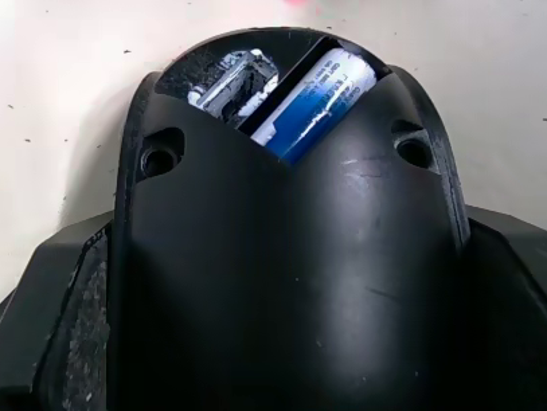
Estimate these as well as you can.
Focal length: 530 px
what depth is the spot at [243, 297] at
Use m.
0.077 meters.
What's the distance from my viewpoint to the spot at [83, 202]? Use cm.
10.8 centimeters.
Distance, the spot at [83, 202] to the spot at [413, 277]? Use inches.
2.6 inches.
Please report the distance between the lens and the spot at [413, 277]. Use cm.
8.1 centimeters.
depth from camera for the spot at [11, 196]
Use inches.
4.3 inches.
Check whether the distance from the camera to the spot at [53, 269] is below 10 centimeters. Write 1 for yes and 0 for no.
1
